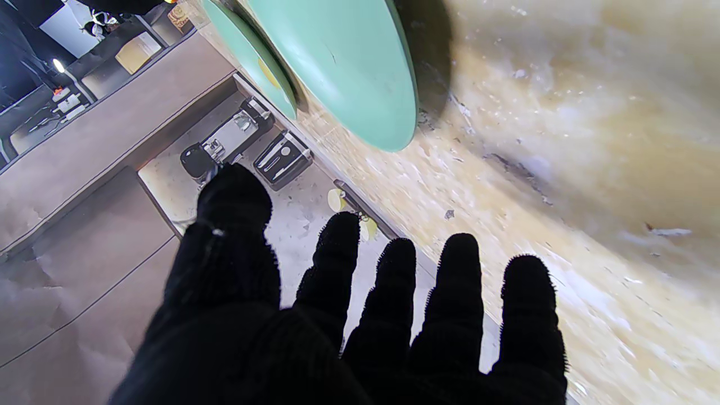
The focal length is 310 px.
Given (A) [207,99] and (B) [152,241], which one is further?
(A) [207,99]

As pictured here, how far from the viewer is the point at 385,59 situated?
16.7cm

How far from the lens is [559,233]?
16.5cm

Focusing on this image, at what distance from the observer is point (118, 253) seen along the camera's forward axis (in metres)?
0.61

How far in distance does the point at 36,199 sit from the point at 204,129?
0.39 meters

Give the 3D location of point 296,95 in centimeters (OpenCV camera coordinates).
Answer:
(-8.4, -15.4, 42.3)

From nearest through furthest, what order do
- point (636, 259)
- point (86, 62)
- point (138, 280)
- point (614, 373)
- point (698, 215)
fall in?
point (698, 215)
point (636, 259)
point (614, 373)
point (138, 280)
point (86, 62)

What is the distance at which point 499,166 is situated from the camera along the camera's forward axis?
0.541ft

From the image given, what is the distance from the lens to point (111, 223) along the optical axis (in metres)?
0.63

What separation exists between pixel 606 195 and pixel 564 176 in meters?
0.02

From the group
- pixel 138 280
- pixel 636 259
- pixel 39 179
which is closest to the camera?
pixel 636 259

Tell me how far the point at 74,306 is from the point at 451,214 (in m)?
0.72

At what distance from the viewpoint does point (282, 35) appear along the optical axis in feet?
0.79

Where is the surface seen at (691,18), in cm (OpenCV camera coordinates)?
(7.5, -4.3, 6.7)

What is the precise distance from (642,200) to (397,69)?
0.12 meters

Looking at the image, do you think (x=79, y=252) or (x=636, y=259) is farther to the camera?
(x=79, y=252)

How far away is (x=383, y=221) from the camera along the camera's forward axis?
55.3cm

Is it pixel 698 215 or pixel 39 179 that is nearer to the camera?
pixel 698 215

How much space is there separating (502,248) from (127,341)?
2.144 ft

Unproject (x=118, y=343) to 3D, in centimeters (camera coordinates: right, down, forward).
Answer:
(-43.5, 24.9, 55.4)

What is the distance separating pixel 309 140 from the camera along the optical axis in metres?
0.60

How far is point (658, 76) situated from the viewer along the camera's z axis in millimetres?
80

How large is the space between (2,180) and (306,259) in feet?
2.38
